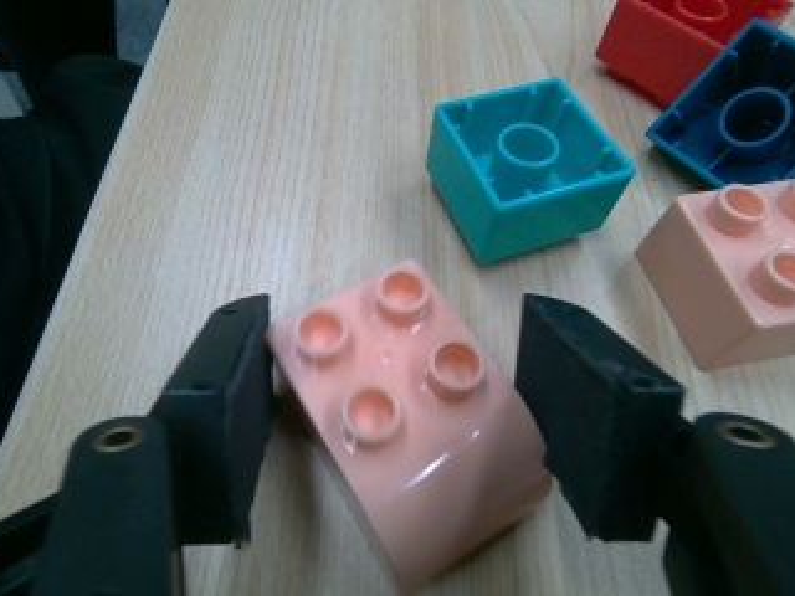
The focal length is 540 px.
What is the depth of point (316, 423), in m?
0.085
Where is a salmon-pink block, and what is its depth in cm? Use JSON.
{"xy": [418, 413], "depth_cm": 8.7}
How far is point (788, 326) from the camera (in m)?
0.097
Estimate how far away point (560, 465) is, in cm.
7.6
